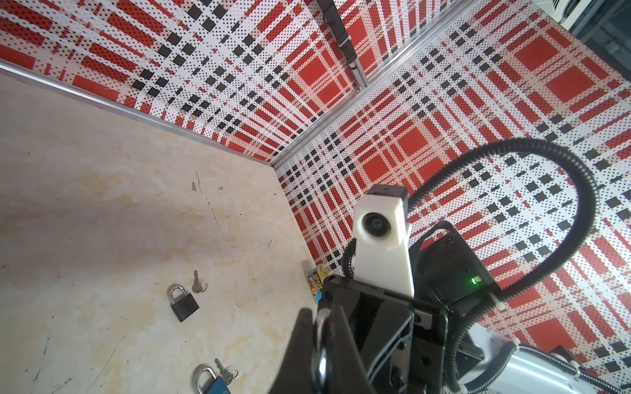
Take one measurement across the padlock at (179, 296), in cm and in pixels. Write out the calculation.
True size ≈ 5.3 cm
Edge pixels: (173, 286), (190, 315)
Size in pixels = √((190 - 173)² + (315 - 286)²) = 34 px
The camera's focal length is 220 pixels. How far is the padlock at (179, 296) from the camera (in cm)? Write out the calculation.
Depth = focal length × true size / size in pixels = 220 × 5.3 / 34 = 34.3 cm
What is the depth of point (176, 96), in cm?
54.8
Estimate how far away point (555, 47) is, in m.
0.590
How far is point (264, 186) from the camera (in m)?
0.755
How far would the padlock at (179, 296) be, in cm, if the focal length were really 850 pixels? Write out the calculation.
Depth = focal length × true size / size in pixels = 850 × 5.3 / 34 = 132.5 cm
